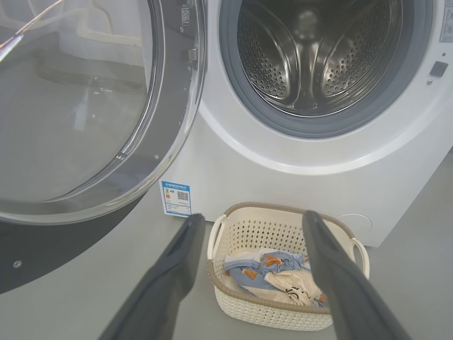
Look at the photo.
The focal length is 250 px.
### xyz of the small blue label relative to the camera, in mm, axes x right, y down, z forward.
(-190, 42, 579)

